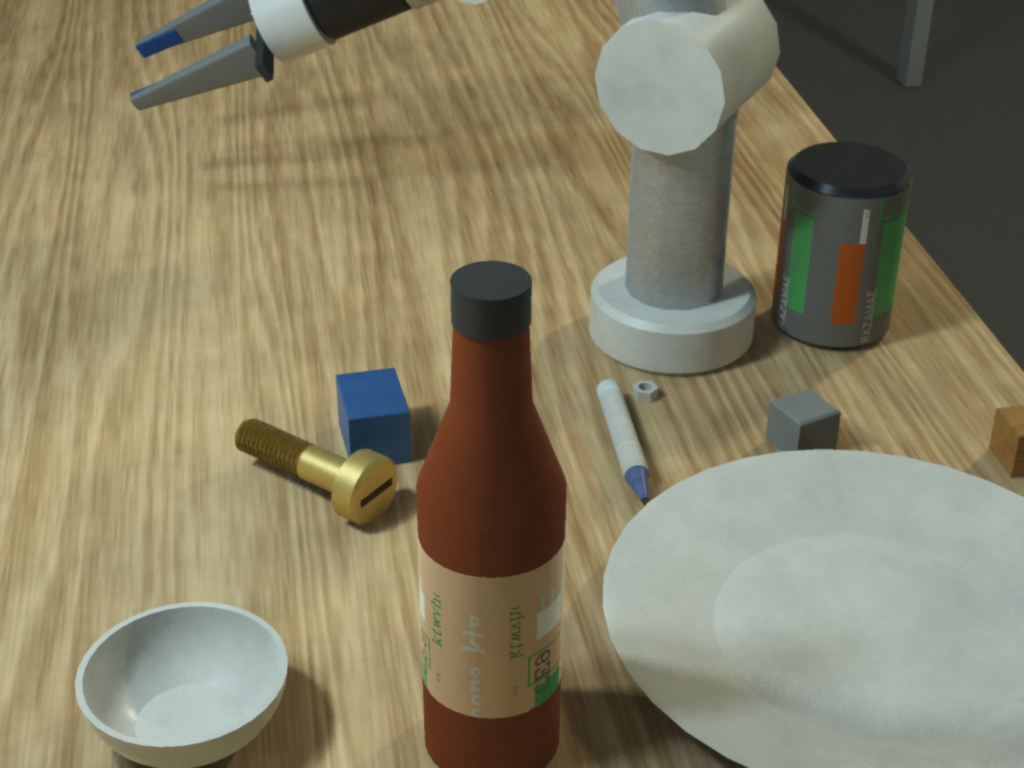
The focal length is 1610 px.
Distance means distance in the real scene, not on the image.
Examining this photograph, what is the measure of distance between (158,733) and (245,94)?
0.737m

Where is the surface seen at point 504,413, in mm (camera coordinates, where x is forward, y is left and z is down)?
(604, 3, 11)

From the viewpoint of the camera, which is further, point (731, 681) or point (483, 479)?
point (731, 681)

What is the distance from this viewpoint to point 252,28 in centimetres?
145.9

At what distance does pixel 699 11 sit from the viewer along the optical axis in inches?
34.39

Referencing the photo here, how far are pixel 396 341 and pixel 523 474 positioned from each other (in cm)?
39.7

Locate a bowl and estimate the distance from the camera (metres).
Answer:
(182, 683), 0.736 metres

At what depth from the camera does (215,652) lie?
2.427 feet

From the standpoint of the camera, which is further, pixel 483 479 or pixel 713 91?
pixel 713 91

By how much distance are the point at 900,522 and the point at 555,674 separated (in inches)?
9.70

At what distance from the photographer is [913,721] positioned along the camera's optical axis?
2.357 feet

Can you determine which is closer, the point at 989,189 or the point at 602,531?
the point at 602,531

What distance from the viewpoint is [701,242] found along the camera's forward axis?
942mm

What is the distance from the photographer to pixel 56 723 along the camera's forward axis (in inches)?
28.36

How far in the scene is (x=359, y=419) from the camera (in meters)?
0.867

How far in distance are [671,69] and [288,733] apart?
405 mm

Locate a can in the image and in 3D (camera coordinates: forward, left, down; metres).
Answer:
(840,244), at (0.950, -0.194, -0.082)

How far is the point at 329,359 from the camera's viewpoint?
981 millimetres

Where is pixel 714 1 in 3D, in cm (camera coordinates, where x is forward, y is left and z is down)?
(87.8, -11.0, -20.9)
